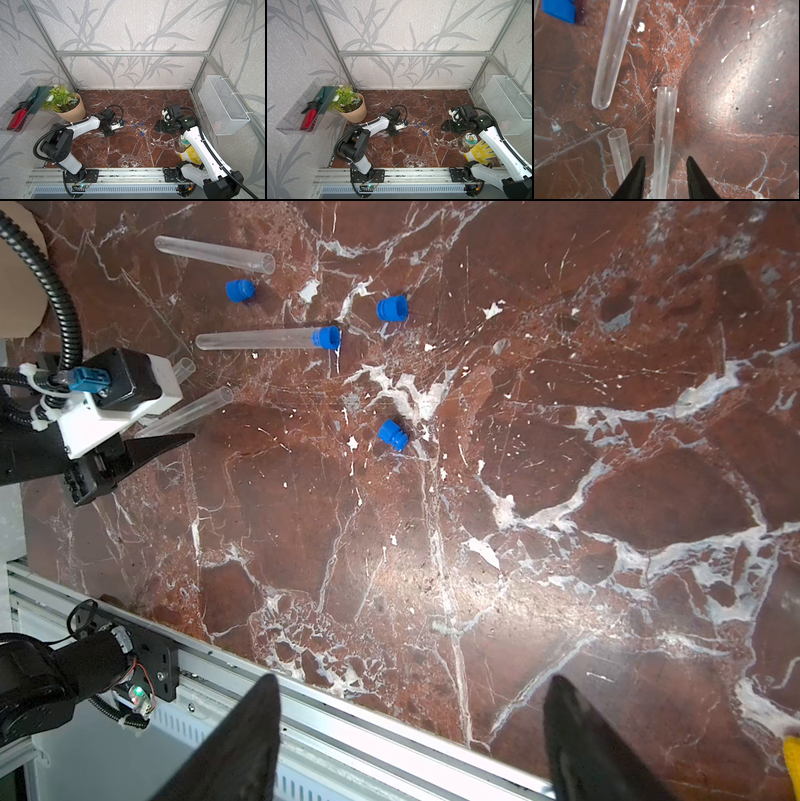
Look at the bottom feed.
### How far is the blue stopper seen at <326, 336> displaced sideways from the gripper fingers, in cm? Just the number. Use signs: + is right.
-6.8

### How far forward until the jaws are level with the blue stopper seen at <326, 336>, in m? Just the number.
0.250

